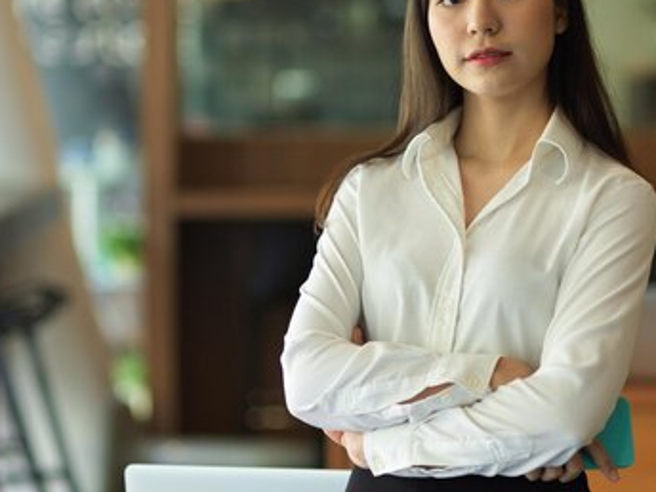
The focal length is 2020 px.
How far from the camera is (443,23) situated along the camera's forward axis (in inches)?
86.4

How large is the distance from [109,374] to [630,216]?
20.3 ft

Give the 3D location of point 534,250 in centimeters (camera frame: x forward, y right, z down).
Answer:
(211, 22, 1)

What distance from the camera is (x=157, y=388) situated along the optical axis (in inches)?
335

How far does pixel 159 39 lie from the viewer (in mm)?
8438

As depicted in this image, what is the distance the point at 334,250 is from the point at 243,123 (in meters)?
7.59

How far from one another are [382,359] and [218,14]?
8.35 meters

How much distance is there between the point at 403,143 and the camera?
2256mm

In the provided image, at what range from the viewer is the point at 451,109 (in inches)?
90.4

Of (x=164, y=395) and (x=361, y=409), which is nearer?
(x=361, y=409)

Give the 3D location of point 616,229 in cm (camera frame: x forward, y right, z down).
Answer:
(210, 30, -2)

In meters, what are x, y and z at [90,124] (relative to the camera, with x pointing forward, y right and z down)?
(13.60, -1.59, -0.81)

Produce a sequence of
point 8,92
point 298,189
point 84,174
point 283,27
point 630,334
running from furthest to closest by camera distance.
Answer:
point 84,174 > point 283,27 > point 298,189 > point 8,92 > point 630,334

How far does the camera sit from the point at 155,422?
8.48 m

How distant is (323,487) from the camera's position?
2227 millimetres

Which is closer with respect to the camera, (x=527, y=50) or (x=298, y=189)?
(x=527, y=50)

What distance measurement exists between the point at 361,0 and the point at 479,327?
8.66 meters

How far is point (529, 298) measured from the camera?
211 cm

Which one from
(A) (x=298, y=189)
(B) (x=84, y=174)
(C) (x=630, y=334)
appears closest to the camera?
(C) (x=630, y=334)

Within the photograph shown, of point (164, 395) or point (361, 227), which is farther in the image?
point (164, 395)

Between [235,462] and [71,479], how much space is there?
77.6 inches

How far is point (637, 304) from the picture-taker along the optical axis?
2122mm

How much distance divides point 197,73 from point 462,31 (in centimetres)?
759
